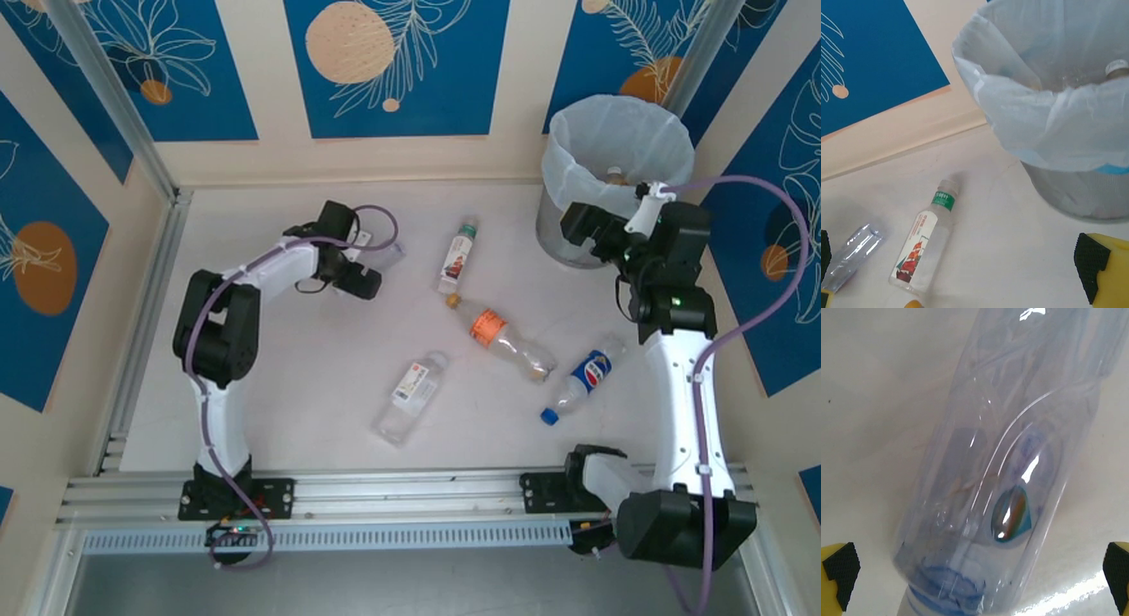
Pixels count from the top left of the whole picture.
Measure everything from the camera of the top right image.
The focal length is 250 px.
**Question:** How close are the fingertips to the capped bottle located at (1116,67), distance-wise? [inches]
**Answer:** 15.6 inches

**Question:** Am I, at my fingertips, closer than 5 inches to the bin located at (1078,186)?
**Answer:** Nope

**Question:** Quick check: fingertips to the red-labelled bottle located at (924,247), along the approach axis, how far? [inches]
**Answer:** 8.8 inches

**Question:** Along the gripper frame's vertical axis, how far is the red-labelled bottle located at (924,247) from where the gripper points? [inches]
**Answer:** 9.6 inches down

**Question:** How far to the side of the end effector does the red-labelled bottle located at (924,247) lie? [inches]
**Answer:** 1.7 inches to the left

